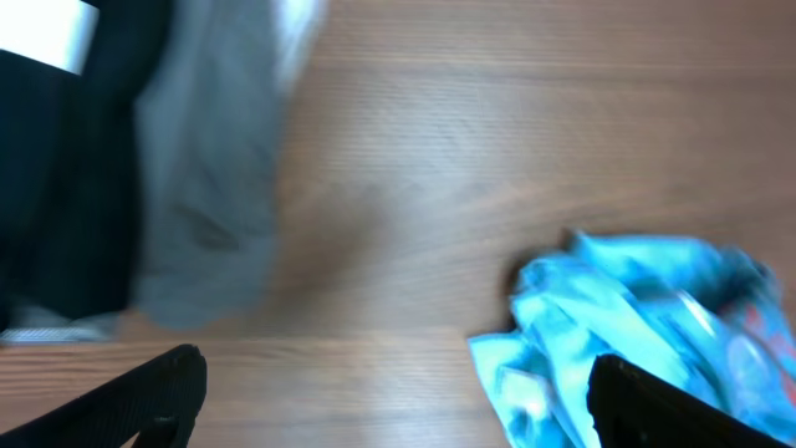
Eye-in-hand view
(1) Tell me: right or left, which way does the grey garment seen at x=212, y=103 have to move to be centred across the width of the photo?
Solution: right
(2) Which lateral direction in the image, right or left, should the paper tag seen at x=45, y=25 be shifted to align with the gripper?
Solution: right
(3) Would moving the gripper ahead by 16 cm carry its fingertips past the paper tag seen at x=45, y=25?
Solution: Yes
(4) To reach where the paper tag seen at x=45, y=25 sits, must the grey garment seen at x=212, y=103 move closer to the camera or farther from the camera?
Solution: closer
(5) Considering only up and down in the image, which one takes the gripper away from the paper tag seen at x=45, y=25?
Solution: down
(6) To avoid the grey garment seen at x=212, y=103, does the gripper need to move down or up in the image?
Solution: down
